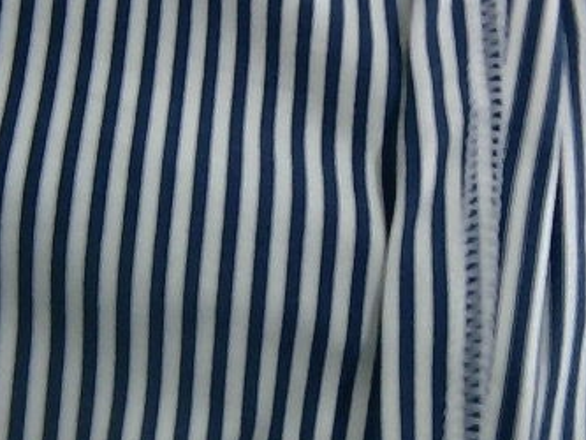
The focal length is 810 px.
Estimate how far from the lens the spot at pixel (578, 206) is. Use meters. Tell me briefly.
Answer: In camera coordinates, the spot at pixel (578, 206) has a depth of 0.162 meters.
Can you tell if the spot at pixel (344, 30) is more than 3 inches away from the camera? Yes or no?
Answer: yes
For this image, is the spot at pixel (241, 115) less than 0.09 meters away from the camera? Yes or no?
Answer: no
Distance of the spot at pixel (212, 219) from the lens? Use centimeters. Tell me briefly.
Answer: The range from the camera to the spot at pixel (212, 219) is 15.3 centimeters.
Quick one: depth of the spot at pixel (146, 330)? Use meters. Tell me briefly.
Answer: The spot at pixel (146, 330) is at a depth of 0.151 meters.
